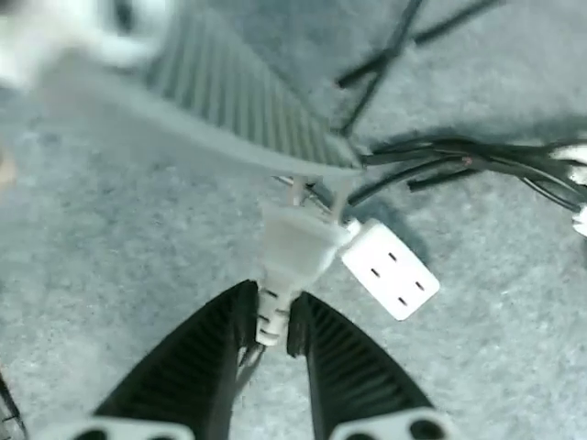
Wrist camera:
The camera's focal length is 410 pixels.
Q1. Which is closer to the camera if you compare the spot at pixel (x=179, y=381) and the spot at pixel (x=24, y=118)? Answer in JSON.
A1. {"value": "spot at pixel (x=179, y=381)"}

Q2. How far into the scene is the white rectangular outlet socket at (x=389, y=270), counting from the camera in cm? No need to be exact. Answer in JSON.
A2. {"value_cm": 21}

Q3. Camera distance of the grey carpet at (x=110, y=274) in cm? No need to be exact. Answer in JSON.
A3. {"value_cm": 21}

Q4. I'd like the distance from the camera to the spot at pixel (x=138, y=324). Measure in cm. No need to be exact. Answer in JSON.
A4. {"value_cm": 21}

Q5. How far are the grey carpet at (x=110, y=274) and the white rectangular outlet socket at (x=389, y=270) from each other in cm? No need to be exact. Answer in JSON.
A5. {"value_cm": 14}

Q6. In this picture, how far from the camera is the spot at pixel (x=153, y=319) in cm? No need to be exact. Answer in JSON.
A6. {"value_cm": 21}

